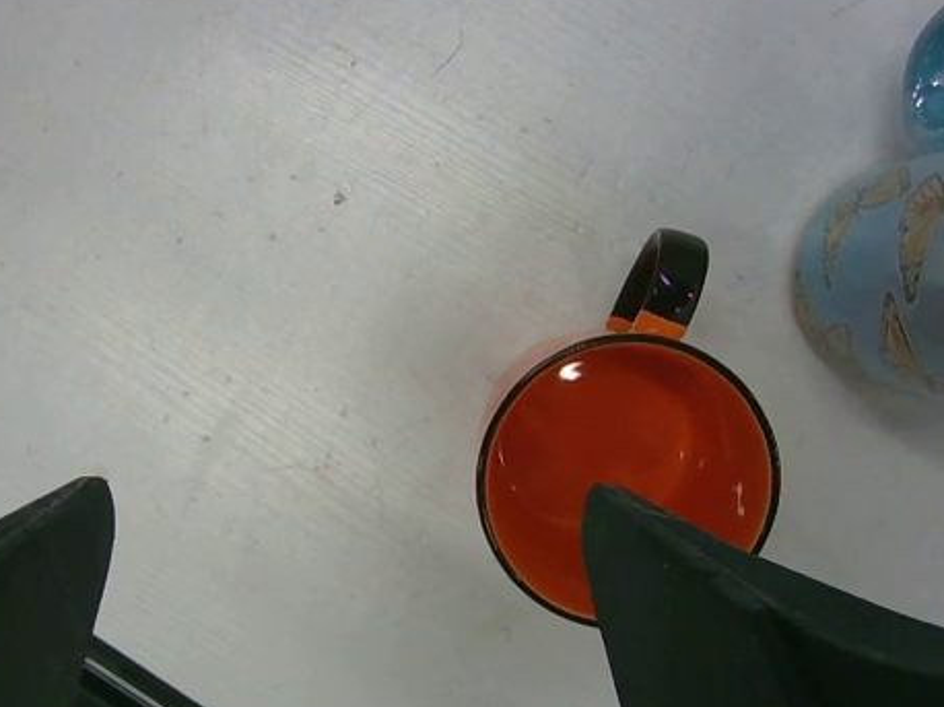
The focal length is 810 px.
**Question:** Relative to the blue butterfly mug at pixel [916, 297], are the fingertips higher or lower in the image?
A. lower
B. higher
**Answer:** A

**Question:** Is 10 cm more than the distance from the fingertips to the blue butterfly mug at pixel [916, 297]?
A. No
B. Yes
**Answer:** A

